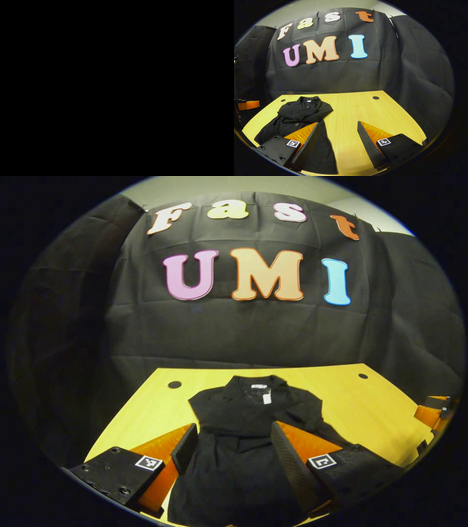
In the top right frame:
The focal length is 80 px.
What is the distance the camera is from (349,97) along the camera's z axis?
26.49 inches

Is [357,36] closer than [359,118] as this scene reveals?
No

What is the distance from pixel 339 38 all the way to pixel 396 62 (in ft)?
2.215

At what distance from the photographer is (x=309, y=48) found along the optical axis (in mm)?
704

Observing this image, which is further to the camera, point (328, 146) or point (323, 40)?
point (323, 40)

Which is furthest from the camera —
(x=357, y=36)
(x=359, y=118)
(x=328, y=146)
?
(x=357, y=36)

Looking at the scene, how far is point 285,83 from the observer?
2.743 feet

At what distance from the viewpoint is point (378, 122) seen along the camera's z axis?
0.366 m

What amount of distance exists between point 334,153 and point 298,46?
3.653ft

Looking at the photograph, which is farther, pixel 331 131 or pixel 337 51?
pixel 337 51

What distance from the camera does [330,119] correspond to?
0.386m

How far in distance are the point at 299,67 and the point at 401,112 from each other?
1.093 metres

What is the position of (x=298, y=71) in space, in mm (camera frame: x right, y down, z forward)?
(-604, -246, 800)

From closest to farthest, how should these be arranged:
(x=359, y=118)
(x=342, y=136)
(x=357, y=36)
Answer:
(x=342, y=136) → (x=359, y=118) → (x=357, y=36)

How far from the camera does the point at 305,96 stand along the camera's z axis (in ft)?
2.270

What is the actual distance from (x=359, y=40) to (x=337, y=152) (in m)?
0.963

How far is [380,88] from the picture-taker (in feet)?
2.840

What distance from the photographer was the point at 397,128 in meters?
0.307

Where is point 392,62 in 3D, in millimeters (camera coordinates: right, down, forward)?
(474, -331, 770)

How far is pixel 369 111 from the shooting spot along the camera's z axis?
0.461 metres

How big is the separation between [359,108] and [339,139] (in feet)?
0.926

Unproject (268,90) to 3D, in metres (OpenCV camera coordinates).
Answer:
(-1.426, 0.003, 0.833)

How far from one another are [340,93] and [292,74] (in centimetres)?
68.5
